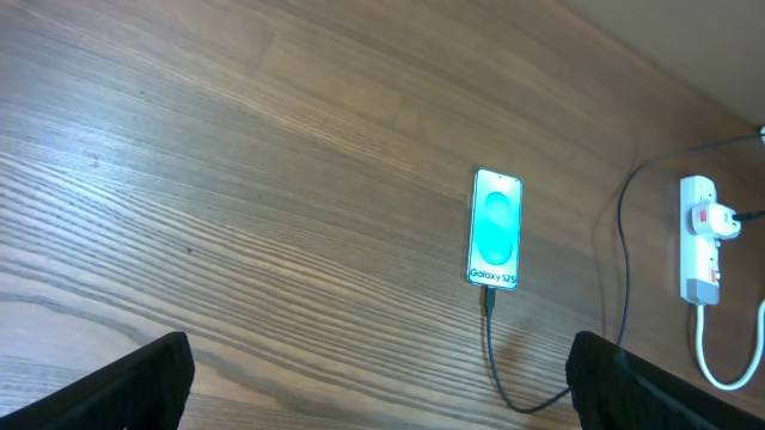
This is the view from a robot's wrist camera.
What's the depth of the phone at column 497, row 189 in this frame?
1) 812 mm
2) 493 mm
2
What would the phone at column 497, row 189 measure tip to tip?
1) 203 mm
2) 286 mm
3) 144 mm
3
